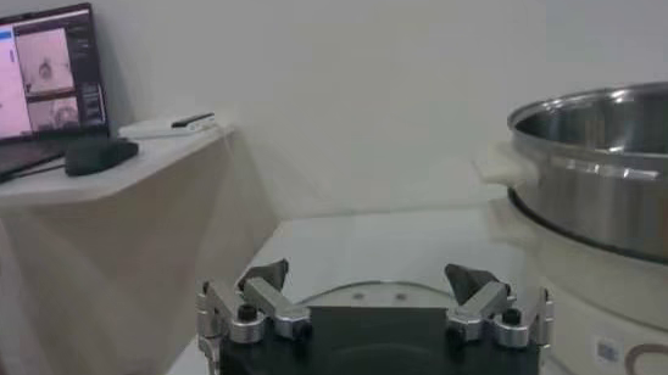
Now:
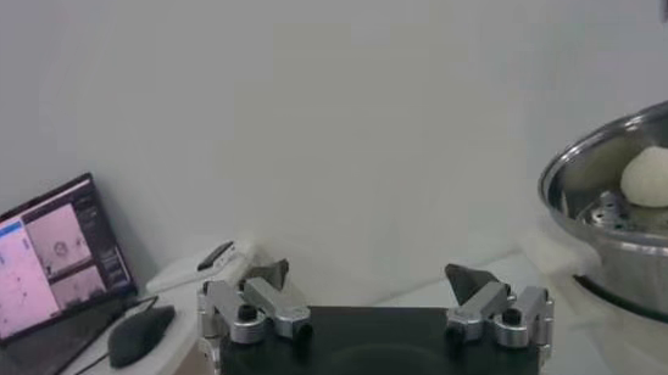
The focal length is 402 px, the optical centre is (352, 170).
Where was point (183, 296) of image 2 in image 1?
[150, 145]
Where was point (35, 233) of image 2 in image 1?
[24, 48]
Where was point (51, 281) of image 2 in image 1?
[29, 100]
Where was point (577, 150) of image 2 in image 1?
[559, 103]
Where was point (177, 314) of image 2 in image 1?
[139, 154]
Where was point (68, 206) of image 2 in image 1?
[62, 30]
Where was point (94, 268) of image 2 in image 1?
[73, 99]
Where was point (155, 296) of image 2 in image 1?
[124, 138]
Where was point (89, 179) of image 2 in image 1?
[88, 10]
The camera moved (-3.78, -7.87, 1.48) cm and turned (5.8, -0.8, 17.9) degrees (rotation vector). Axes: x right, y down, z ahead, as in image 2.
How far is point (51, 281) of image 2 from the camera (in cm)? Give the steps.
In image 1: (29, 100)
Lens distortion: small
With the camera's turn undone = (29, 100) rotated by (-5.8, 0.8, -17.9) degrees = (38, 241)
Shift in y = 241 - 281 = -40 px
Pixels from centre = 241 - 170 = 71 px
Depth = (focal length * move down - pixels from centre * move ahead) / shift = (402 * (-7.87) - 71 * 1.48) / (-40) = (-3163.74 - 105.08) / (-40) = -3268.82 / (-40) = 81.7 cm
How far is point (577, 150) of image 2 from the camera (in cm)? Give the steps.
In image 1: (559, 103)
Lens distortion: small
With the camera's turn undone = (559, 103) rotated by (-5.8, 0.8, -17.9) degrees = (538, 83)
Shift in y = 83 - 150 = -67 px
Pixels from centre = 83 - 170 = -87 px
Depth = (focal length * move down - pixels from centre * move ahead) / shift = (402 * (-7.87) - (-87) * 1.48) / (-67) = (-3163.74 - (-128.76)) / (-67) = -3034.98 / (-67) = 45.3 cm
